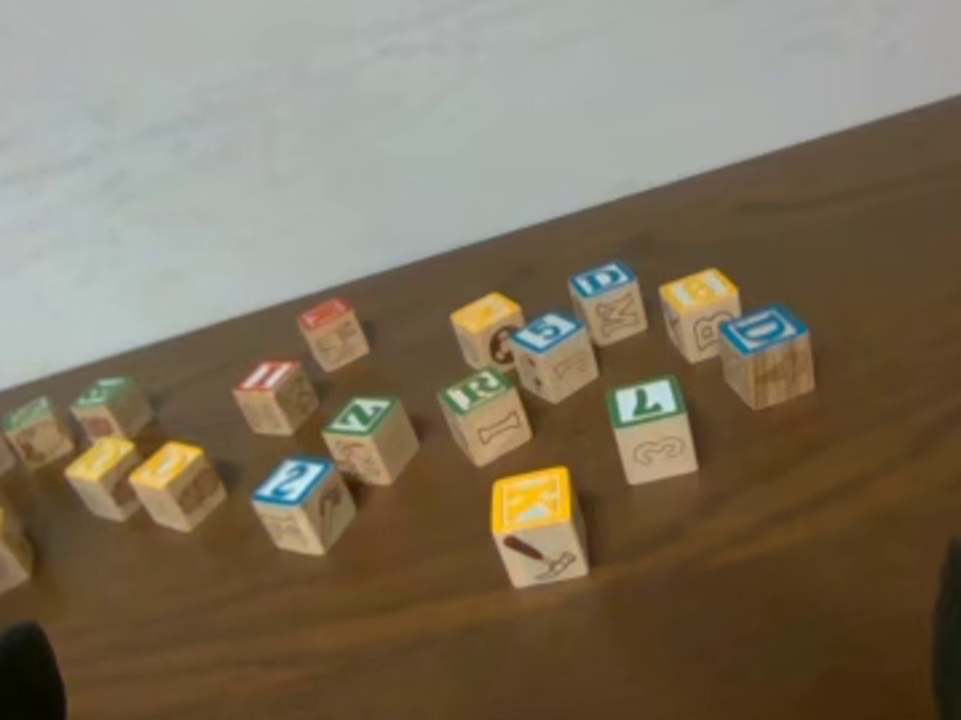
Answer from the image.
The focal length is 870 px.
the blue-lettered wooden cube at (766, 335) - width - 4 centimetres
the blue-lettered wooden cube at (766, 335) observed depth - 37 centimetres
